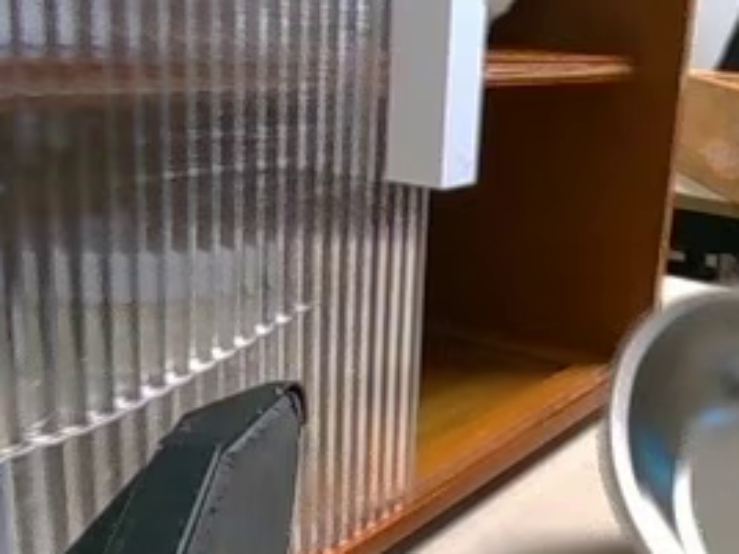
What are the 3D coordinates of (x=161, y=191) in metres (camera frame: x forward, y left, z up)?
(0.258, 0.046, 0.019)

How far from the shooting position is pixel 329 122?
0.992 feet

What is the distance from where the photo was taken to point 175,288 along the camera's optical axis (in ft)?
0.869

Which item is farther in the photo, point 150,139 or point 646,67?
point 646,67

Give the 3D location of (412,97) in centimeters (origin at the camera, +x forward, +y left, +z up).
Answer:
(32.0, -1.3, 5.1)

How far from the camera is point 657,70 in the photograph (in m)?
0.501

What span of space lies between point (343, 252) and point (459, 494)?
116mm

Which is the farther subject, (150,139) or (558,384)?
(558,384)

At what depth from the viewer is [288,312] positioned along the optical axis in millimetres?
299

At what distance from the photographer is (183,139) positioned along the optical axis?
0.261 m

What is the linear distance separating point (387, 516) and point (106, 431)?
12.7 centimetres

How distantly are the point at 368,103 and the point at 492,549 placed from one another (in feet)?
0.520

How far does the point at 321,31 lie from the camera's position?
29.5cm

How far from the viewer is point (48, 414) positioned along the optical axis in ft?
0.784

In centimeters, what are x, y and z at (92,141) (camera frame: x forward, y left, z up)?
(24.1, 5.7, 2.8)

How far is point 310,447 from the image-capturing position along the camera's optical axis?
31.8cm

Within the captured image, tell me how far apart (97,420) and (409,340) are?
4.95 inches

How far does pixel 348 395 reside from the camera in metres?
0.328

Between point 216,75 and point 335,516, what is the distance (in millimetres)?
138

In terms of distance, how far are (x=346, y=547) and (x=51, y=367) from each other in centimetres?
12.8
